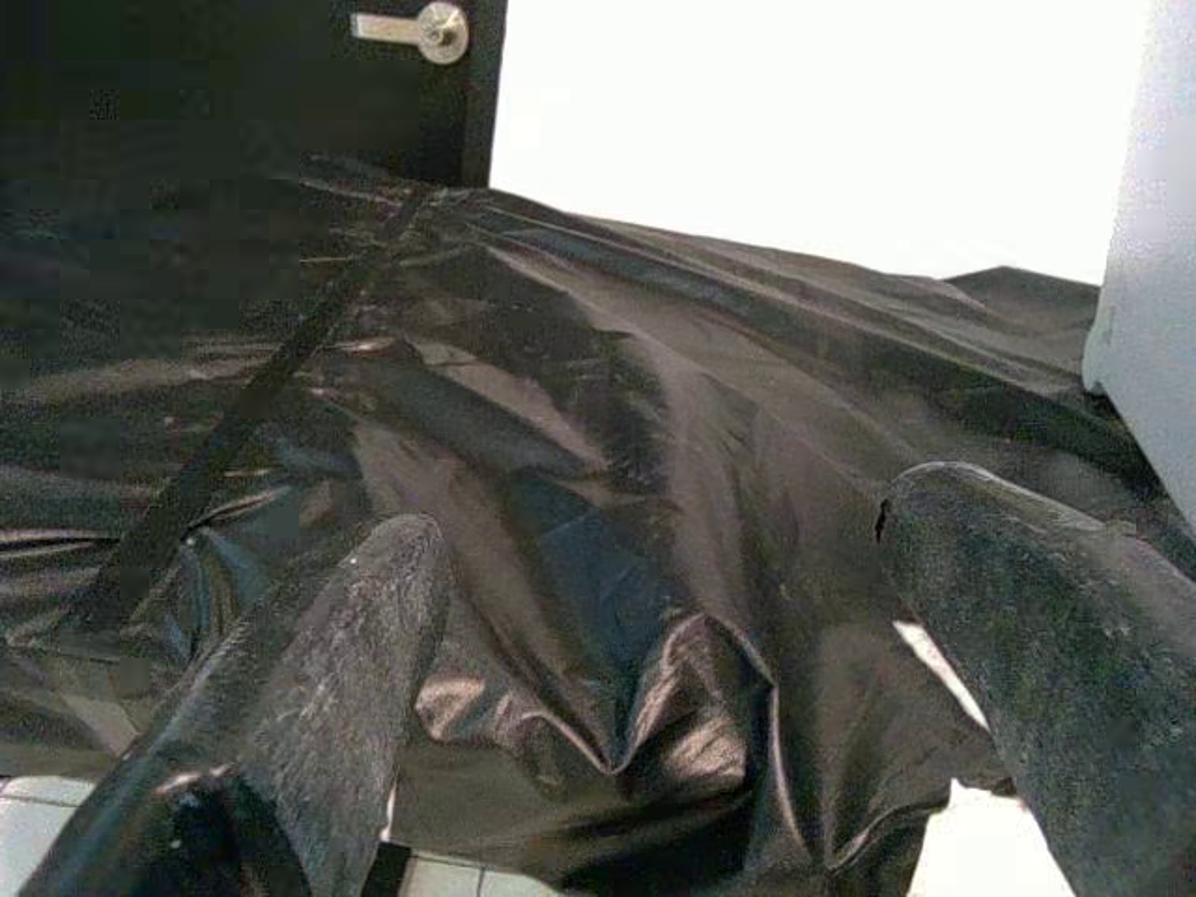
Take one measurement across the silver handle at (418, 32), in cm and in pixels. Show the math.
Actual size ~ 12.4 cm
Opposite edges: (352, 32), (468, 32)
Size in pixels = 468 - 352 = 116 px
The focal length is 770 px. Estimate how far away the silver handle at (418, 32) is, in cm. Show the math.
Depth = focal length * actual size / size in pixels = 770 * 12.4 / 116 = 82.3 cm
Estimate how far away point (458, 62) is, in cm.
79.4
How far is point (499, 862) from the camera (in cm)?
20.8
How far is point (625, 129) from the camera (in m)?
0.796
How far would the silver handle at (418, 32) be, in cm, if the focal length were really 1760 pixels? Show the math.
Depth = focal length * actual size / size in pixels = 1760 * 12.4 / 116 = 188.1 cm
